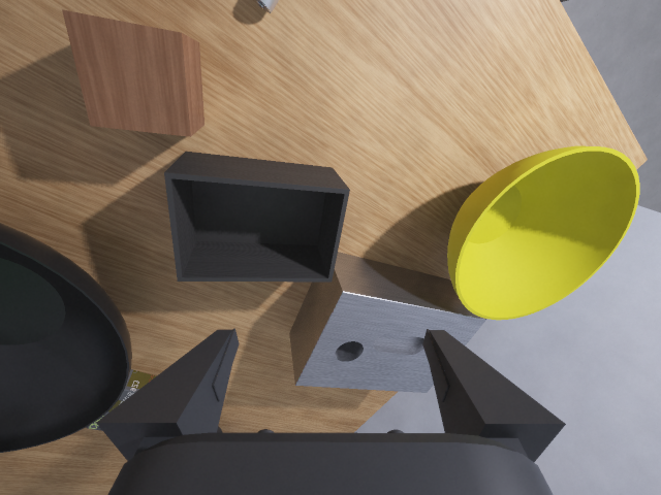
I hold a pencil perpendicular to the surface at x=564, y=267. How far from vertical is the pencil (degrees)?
66
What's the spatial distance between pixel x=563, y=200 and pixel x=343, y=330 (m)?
0.248
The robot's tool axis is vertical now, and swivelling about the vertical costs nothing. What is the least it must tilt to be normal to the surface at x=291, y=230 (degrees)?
0
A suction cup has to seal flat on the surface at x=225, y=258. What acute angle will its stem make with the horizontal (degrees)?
0
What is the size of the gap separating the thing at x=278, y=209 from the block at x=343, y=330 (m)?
0.008
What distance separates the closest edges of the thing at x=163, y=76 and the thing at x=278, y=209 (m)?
0.020
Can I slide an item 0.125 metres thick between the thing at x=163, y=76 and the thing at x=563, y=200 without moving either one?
Yep.
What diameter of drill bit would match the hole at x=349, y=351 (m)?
0.028
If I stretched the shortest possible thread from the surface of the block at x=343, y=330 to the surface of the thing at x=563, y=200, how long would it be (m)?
0.006
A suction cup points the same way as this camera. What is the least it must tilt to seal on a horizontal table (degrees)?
33
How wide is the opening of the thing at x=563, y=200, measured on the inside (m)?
0.160
